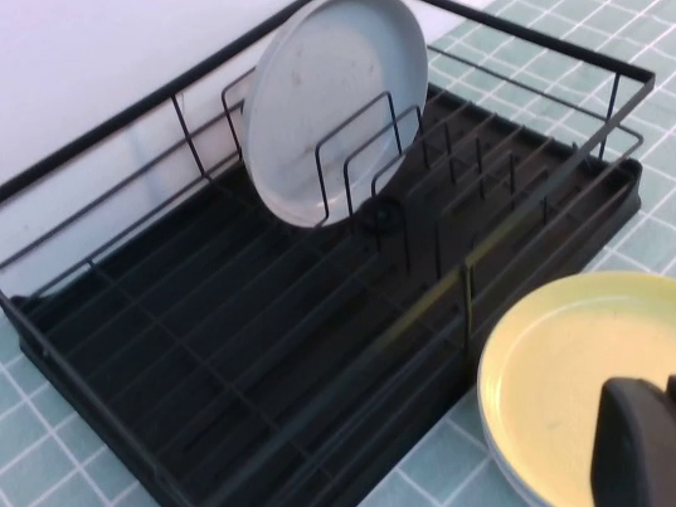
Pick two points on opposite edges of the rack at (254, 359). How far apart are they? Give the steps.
True size ≈ 43.9 cm
Edges: (88, 421), (527, 29)
Size in the image = √((527 - 88)² + (421 - 29)²) = 589 px
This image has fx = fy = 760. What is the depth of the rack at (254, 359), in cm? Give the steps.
Depth = focal length × true size / size in the image = 760 × 43.9 / 589 = 56.6 cm
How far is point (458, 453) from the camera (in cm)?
50.3
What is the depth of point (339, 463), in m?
0.486
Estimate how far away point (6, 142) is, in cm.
55.2
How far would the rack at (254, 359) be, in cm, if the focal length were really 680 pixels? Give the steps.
Depth = focal length × true size / size in the image = 680 × 43.9 / 589 = 50.7 cm
